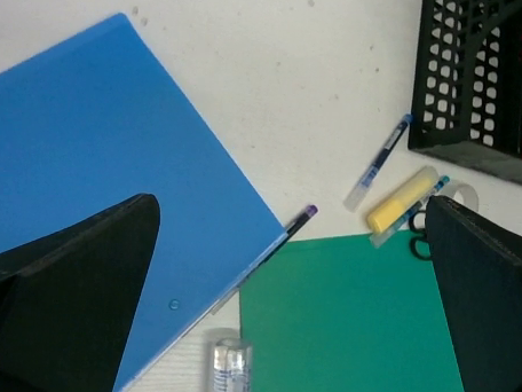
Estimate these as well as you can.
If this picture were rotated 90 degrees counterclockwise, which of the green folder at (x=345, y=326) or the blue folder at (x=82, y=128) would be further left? the blue folder
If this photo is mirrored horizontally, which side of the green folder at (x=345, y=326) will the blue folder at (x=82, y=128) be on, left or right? right
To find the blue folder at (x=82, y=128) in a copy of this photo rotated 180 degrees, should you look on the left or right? right
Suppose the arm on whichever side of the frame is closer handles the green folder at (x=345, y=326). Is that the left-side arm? no
